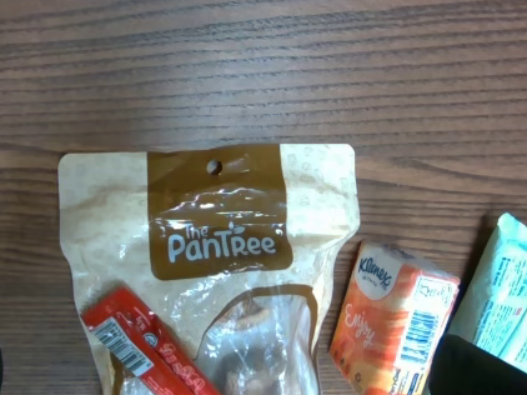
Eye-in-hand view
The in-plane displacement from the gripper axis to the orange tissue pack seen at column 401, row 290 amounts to 9 centimeters to the right and 4 centimeters down.
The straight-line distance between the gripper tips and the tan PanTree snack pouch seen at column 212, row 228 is 11 centimeters.
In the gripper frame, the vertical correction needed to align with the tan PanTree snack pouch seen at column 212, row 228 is 2 centimeters down.
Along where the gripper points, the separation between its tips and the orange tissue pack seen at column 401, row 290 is 8 centimeters.
